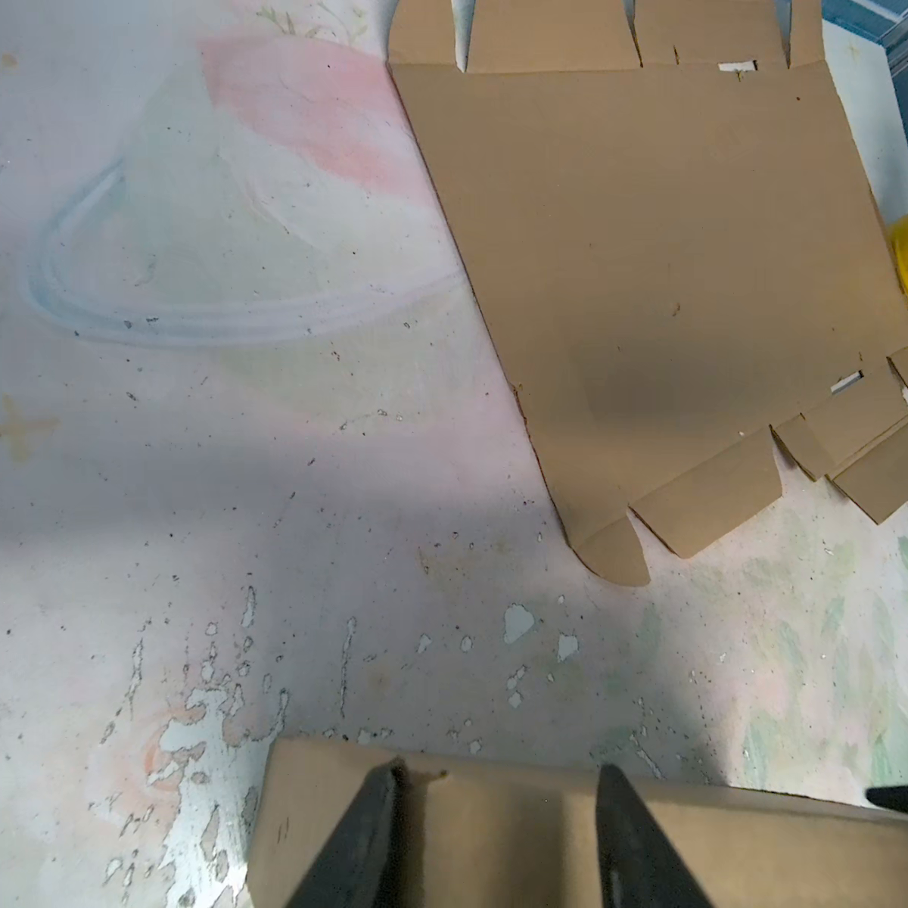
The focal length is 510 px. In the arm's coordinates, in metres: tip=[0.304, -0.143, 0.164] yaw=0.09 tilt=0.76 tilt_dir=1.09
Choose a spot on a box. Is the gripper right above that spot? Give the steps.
Box: pixel (503, 827)
Spot straight below the gripper: (485, 791)
Gap right in the image: about 0.004 m
Gap up in the image: about -0.005 m
Image right, in the arm's axes = (cos(yaw), sin(yaw)) = (cos(0.09), sin(0.09)) = (0.996, 0.090)
Image up, in the arm's axes = (-sin(yaw), cos(yaw)) = (-0.090, 0.996)
Move = gap right * image right + gap up * image up = 0.004 * (0.996, 0.090) + (-0.005) * (-0.090, 0.996) = (0.004, -0.005) m
Goal = tip + move = (0.304, -0.143) + (0.004, -0.005) = (0.308, -0.148) m
Length of the move = sqrt(0.004^2 + (-0.005)^2) = 0.006 m
Lined up (within 0.02 m)? 0.006 < 0.02, so yes
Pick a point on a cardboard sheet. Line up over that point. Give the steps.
Cardboard sheet: pixel (654, 187)
Spot straight below the gripper: (485, 791)
Gap right in the image: about 0.221 m
Gap up in the image: about 0.303 m
Image right, in the arm's axes = (cos(yaw), sin(yaw)) = (cos(0.09), sin(0.09)) = (0.996, 0.090)
Image up, in the arm's axes = (-sin(yaw), cos(yaw)) = (-0.090, 0.996)
Move = gap right * image right + gap up * image up = 0.221 * (0.996, 0.090) + 0.303 * (-0.090, 0.996) = (0.193, 0.322) m
Goal = tip + move = (0.304, -0.143) + (0.193, 0.322) = (0.497, 0.179) m
Length of the move = sqrt(0.193^2 + 0.322^2) = 0.375 m
Lined up before moving (within 0.02 m)? 0.375 >= 0.02, so no
